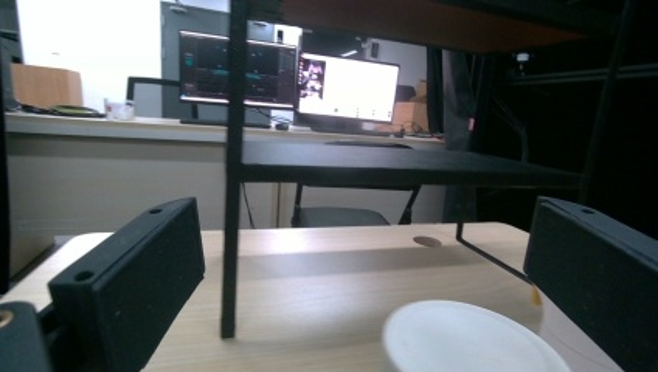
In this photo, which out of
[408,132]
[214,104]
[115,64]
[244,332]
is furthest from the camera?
[115,64]

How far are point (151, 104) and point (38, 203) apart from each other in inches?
40.98

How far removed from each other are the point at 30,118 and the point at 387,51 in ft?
11.788

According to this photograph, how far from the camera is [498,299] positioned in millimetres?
386

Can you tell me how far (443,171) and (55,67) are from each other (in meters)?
3.881

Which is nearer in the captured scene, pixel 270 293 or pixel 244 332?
pixel 244 332

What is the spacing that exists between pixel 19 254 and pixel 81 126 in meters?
0.531

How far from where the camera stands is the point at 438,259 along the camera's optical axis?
0.483 metres

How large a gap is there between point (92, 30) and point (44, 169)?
2.792m

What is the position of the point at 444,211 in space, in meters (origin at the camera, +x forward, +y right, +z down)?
(1.615, 0.555, 0.120)

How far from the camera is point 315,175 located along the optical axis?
9.99 inches

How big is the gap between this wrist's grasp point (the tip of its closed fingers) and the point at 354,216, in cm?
122.4

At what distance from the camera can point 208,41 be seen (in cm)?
169.8

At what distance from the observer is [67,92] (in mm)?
3027

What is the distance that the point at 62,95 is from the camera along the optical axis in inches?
118.82

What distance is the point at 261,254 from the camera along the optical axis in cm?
44.5

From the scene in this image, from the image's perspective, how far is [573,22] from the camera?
332mm

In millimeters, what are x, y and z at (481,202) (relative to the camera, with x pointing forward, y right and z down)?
(1599, 728, 75)

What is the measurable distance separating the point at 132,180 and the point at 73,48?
9.540 ft

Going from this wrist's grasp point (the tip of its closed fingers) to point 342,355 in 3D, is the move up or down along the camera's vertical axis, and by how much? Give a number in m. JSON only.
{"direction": "down", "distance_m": 0.125}

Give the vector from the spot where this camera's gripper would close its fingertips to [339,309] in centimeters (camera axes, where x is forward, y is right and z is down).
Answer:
(21.7, 0.1, 11.3)

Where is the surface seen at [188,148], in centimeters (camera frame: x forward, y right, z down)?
(132.4, -55.0, -15.2)

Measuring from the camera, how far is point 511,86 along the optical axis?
1458 mm

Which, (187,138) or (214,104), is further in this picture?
(214,104)

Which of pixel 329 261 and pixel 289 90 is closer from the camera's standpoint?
pixel 329 261

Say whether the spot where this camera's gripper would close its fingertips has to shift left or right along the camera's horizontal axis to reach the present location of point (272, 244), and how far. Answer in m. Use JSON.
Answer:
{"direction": "left", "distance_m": 0.090}

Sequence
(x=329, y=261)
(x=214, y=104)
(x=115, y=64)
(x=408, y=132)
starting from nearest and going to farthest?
(x=329, y=261) < (x=214, y=104) < (x=408, y=132) < (x=115, y=64)
